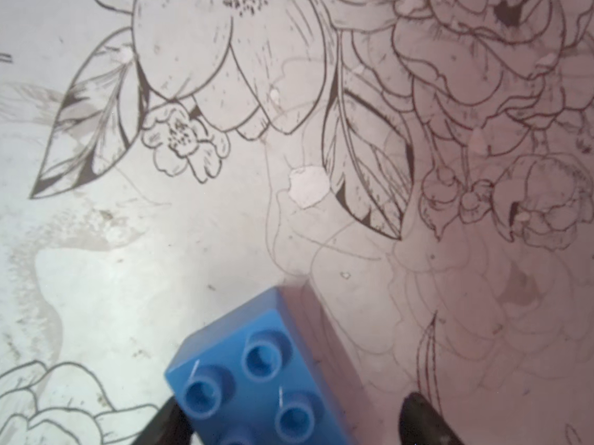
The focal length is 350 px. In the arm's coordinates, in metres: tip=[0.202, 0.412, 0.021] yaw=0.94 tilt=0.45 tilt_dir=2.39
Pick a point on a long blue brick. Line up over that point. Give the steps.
Long blue brick: at (280, 430)
Where the gripper would land: (298, 415)
Error right in the picture: about -0.006 m
Error up in the picture: about 0.006 m, ignoring height (the point only appears below the landing spot because of the viewpoint)
Picture right, in the arm's axes = (cos(yaw), sin(yaw)) = (cos(0.94), sin(0.94)) = (0.590, 0.808)
Picture up, in the arm's axes = (-sin(yaw), cos(yaw)) = (-0.808, 0.590)
Move = error right * picture right + error up * picture up = -0.006 * (0.590, 0.808) + 0.006 * (-0.808, 0.590) = (-0.008, -0.001) m
Target = tip + move = (0.202, 0.412) + (-0.008, -0.001) = (0.194, 0.411) m
Length of the move = sqrt((-0.008)^2 + (-0.001)^2) = 0.008 m
Already lined up (within 0.02 m)? 0.008 < 0.02, so yes
